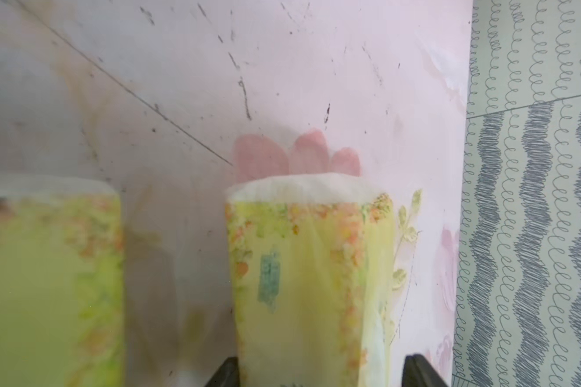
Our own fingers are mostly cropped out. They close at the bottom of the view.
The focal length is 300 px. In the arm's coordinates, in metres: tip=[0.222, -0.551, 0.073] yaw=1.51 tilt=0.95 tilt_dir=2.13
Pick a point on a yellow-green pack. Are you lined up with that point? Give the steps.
Yellow-green pack: pixel (306, 268)
Where the gripper would land, going straight down: (224, 325)
Offset right in the picture ≈ -0.014 m (as if seen from straight overhead; perspective puts the point's pixel right of the landing spot)
Offset up in the picture ≈ 0.034 m
Picture right, in the arm's axes = (cos(yaw), sin(yaw)) = (cos(1.51), sin(1.51)) = (0.061, 0.998)
Picture up, in the arm's axes = (-sin(yaw), cos(yaw)) = (-0.998, 0.061)
Move = offset right × picture right + offset up × picture up = -0.014 × (0.061, 0.998) + 0.034 × (-0.998, 0.061) = (-0.035, -0.012) m
Target = tip + move = (0.222, -0.551) + (-0.035, -0.012) = (0.187, -0.563) m
Length of the move = √((-0.035)² + (-0.012)²) = 0.037 m
Lined up (within 0.02 m)? 0.037 ≥ 0.02, so no
